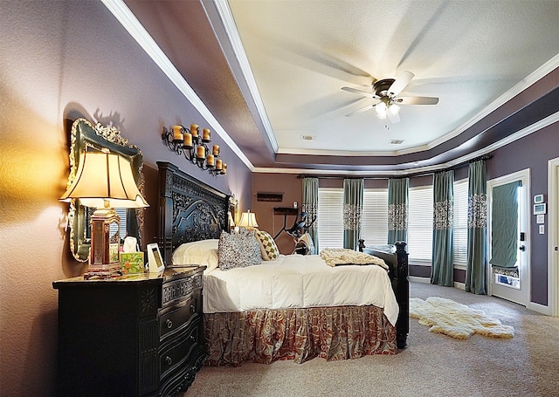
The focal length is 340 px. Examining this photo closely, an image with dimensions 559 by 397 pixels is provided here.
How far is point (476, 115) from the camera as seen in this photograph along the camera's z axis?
516 centimetres

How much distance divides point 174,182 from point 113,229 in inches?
37.4

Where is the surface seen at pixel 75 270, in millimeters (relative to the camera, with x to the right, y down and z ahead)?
(-1108, 394, 1837)

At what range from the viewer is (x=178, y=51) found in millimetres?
2791

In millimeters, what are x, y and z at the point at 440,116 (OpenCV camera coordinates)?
(2507, -1277, 5262)

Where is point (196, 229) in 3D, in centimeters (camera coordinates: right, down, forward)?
(-92, 35, 378)

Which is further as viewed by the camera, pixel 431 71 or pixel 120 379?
pixel 431 71

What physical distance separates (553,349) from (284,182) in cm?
582

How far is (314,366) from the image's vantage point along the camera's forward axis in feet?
9.32

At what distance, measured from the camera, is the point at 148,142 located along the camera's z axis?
8.95ft

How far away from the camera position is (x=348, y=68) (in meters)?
3.66

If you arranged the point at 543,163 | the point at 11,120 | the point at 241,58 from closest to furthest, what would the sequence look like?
the point at 11,120 < the point at 241,58 < the point at 543,163

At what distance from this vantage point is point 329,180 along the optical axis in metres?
8.30

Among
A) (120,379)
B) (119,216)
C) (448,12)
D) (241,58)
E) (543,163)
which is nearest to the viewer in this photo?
(120,379)

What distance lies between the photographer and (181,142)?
3.16 m

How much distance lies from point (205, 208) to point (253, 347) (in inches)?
70.4

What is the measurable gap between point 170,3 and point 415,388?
3158mm

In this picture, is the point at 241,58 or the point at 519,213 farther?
the point at 519,213

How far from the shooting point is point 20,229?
1.46m

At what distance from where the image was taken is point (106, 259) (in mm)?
1788

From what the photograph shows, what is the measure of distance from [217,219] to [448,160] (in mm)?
5115

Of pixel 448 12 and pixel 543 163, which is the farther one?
pixel 543 163

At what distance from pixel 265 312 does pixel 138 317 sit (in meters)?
1.44
